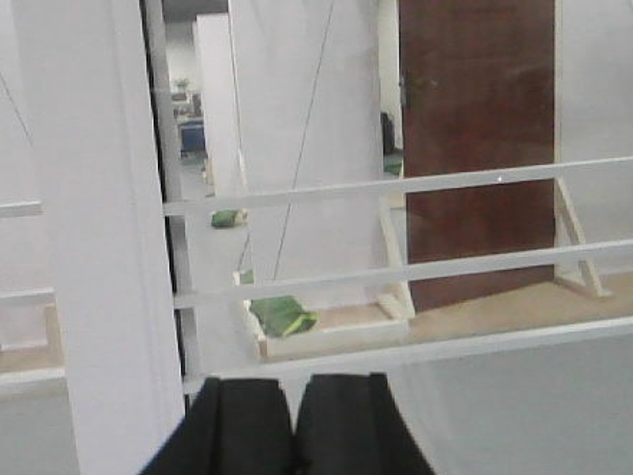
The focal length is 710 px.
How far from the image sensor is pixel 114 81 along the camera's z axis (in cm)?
44.9

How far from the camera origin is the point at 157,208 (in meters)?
0.47

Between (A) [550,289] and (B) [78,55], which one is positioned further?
(A) [550,289]

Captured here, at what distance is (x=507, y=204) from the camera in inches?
20.64

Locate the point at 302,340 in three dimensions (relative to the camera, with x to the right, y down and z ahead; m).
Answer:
(-0.011, 0.077, 0.525)

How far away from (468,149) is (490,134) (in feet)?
0.06

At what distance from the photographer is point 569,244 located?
0.54 m

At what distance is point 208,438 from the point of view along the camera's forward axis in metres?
0.10

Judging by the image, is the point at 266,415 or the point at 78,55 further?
the point at 78,55

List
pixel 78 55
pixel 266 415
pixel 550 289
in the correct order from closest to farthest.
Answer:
pixel 266 415
pixel 78 55
pixel 550 289

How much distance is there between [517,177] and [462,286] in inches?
3.51

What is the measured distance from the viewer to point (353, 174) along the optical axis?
1.638 feet

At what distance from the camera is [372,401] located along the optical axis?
0.10 metres

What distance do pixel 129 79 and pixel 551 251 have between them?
32.7 cm

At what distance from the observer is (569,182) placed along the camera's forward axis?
1.734 ft

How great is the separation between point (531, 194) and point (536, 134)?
0.04m

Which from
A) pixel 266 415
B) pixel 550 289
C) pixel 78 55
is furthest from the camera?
pixel 550 289

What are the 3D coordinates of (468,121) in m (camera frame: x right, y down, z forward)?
(0.107, -0.082, 0.504)

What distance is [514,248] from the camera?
20.98 inches

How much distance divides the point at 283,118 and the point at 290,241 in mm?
87

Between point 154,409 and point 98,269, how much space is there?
0.11m

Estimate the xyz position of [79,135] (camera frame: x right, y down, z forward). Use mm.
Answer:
(-152, -65, 451)
